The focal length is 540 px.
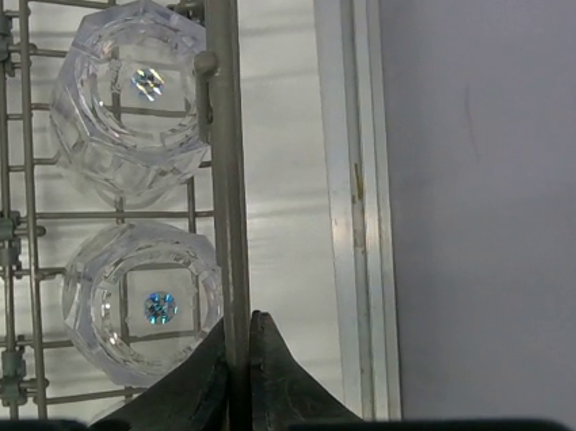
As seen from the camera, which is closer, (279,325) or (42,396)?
(42,396)

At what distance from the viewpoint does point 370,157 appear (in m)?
0.365

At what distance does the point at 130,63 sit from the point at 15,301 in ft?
0.555

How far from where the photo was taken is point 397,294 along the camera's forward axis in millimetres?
365

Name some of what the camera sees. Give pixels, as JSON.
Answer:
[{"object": "glass tumblers", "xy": [130, 88]}]

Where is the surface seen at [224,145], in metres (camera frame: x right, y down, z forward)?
(-0.013, -0.014, 0.112)

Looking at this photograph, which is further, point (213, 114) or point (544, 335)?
point (544, 335)

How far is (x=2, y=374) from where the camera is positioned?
302mm

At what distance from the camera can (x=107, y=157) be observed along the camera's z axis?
224mm

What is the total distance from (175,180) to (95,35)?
0.075m

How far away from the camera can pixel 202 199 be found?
0.317m

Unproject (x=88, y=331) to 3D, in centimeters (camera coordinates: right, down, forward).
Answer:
(-7.9, 4.6, 20.6)

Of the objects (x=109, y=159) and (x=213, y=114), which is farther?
(x=109, y=159)

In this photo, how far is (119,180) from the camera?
251 millimetres

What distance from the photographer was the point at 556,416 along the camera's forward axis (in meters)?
0.230

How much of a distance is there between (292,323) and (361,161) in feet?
0.380

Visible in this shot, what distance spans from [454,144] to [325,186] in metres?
0.086

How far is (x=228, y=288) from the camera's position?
11.1 centimetres
